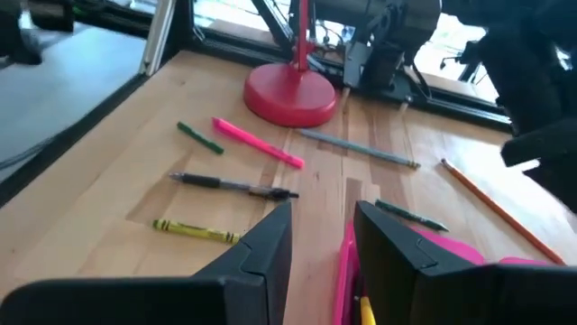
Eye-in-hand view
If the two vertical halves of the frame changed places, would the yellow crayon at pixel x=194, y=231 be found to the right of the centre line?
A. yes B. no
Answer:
A. yes
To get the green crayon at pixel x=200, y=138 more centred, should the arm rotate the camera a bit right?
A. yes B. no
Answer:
B. no
